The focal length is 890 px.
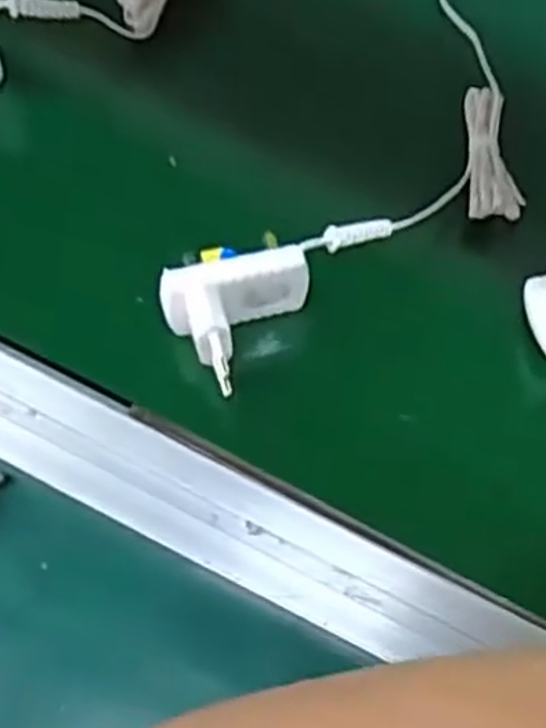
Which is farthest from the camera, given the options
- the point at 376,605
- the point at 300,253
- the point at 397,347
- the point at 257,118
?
the point at 257,118

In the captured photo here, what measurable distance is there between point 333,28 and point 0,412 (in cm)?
27.8

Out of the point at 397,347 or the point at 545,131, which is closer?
the point at 397,347

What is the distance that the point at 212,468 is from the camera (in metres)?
0.37

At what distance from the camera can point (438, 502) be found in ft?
1.35

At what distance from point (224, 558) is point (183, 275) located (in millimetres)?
114

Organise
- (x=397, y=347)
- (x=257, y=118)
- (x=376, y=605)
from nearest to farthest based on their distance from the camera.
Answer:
(x=376, y=605) < (x=397, y=347) < (x=257, y=118)

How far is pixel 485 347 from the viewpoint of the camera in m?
0.42

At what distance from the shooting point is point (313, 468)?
0.41 metres

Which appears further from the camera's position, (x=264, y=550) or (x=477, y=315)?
(x=477, y=315)

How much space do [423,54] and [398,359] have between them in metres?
0.20

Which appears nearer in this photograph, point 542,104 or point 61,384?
point 61,384

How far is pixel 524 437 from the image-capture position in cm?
41.2

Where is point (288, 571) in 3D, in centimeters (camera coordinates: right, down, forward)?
(0.6, 8.3, 34.9)

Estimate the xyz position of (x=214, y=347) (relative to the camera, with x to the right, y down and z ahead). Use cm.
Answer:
(-2.2, -0.5, 36.8)

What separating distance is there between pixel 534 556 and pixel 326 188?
22.5 cm

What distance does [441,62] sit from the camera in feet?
1.69

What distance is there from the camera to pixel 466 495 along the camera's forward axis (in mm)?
412

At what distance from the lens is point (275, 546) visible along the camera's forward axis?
1.166 ft

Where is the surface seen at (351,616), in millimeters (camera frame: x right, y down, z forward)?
(30, 99, 336)

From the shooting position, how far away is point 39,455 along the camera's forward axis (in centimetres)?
37.5

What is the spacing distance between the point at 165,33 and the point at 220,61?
29 millimetres

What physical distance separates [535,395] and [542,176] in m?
0.17
